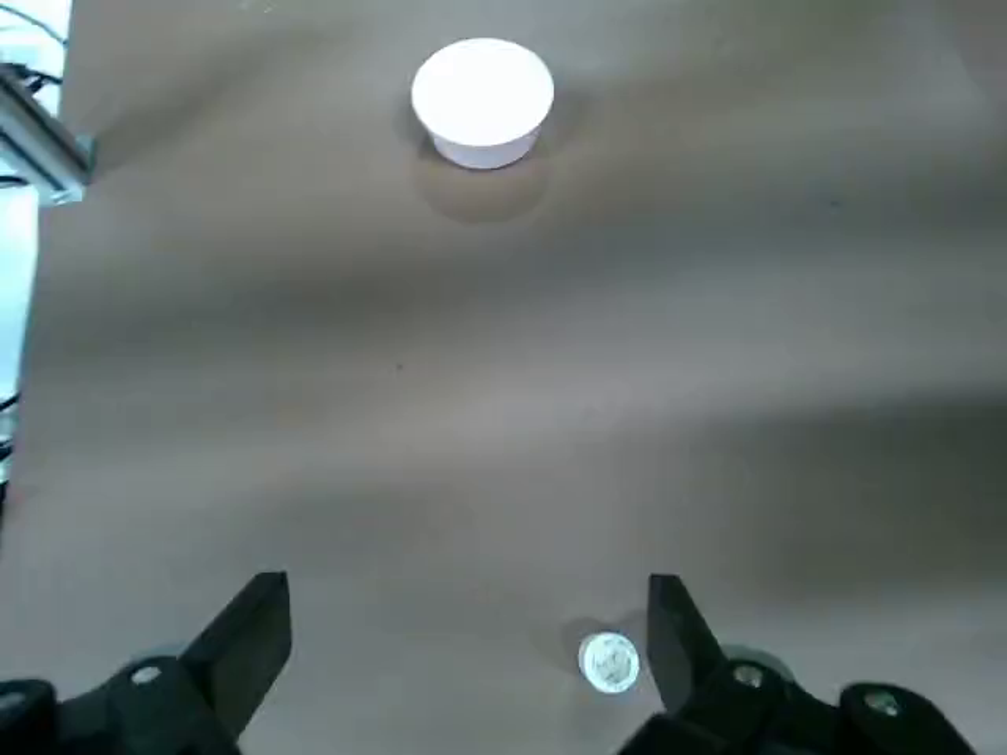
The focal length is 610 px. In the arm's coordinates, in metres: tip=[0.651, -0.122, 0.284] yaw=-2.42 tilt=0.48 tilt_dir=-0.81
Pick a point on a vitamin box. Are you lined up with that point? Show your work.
Vitamin box: pixel (609, 662)
Spot straight below the gripper: (508, 601)
Gap right in the picture ~ 0.063 m
Gap up in the picture ~ -0.036 m
Picture right, in the arm's axes = (cos(yaw), sin(yaw)) = (cos(-2.42), sin(-2.42)) = (-0.751, -0.661)
Picture up, in the arm's axes = (-sin(yaw), cos(yaw)) = (0.661, -0.751)
Move = gap right * picture right + gap up * picture up = 0.063 * (-0.751, -0.661) + (-0.036) * (0.661, -0.751) = (-0.071, -0.015) m
Target = tip + move = (0.651, -0.122) + (-0.071, -0.015) = (0.580, -0.137) m
Length of the move = sqrt((-0.071)**2 + (-0.015)**2) = 0.073 m
Lined up (within 0.02 m)? 0.073 >= 0.02, so no
